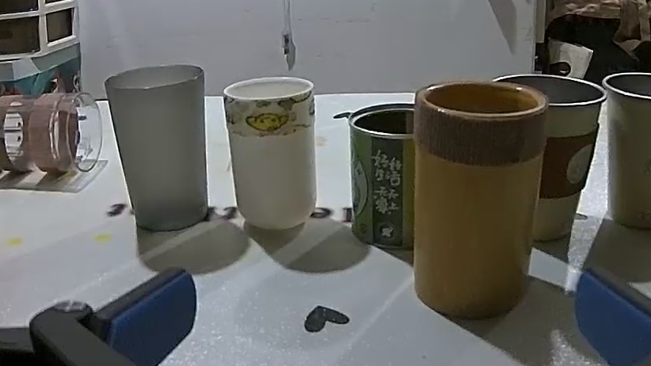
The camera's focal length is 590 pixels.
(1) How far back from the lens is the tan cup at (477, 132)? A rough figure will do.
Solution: 28 centimetres.
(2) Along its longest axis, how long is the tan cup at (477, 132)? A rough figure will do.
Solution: 13 centimetres.
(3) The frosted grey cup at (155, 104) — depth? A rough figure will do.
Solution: 38 centimetres.
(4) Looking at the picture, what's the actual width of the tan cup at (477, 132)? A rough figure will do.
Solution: 6 centimetres.
